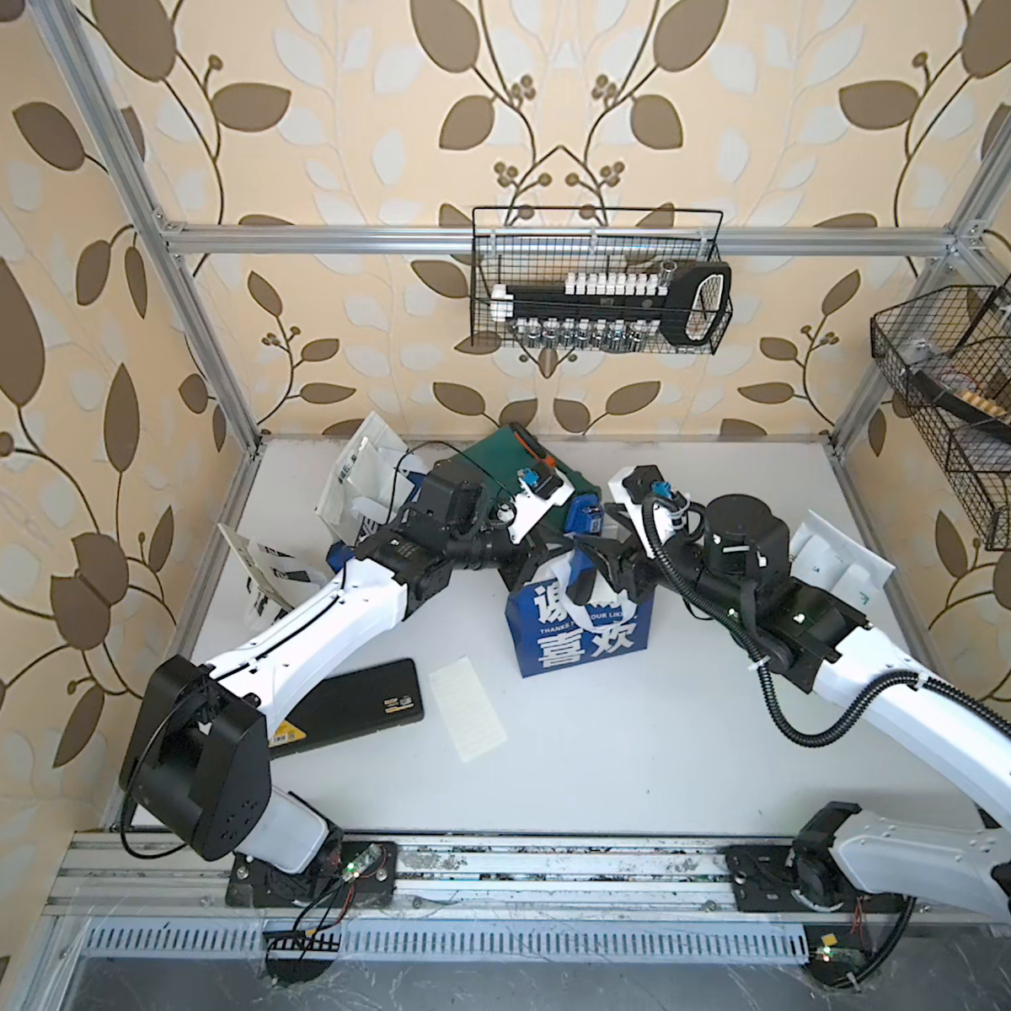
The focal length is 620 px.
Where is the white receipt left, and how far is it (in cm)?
(475, 725), 88.1 cm
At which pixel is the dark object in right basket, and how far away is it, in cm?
(951, 404), 75.2 cm
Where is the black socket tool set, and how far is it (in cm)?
(684, 305), 82.8 cm
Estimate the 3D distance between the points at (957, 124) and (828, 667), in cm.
78.7
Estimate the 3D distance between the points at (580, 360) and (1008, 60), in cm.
67.2
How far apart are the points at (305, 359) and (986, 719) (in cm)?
106.4
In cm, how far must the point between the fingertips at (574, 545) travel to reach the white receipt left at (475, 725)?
31.0
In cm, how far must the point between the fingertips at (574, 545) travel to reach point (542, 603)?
10.4
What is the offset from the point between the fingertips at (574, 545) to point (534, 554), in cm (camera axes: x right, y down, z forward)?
-5.4, 0.4, -9.1
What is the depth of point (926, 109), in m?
0.813
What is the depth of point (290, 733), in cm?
84.6
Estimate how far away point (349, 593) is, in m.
0.549
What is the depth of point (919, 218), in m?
0.924
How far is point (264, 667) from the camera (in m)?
0.469
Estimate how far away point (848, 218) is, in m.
0.919
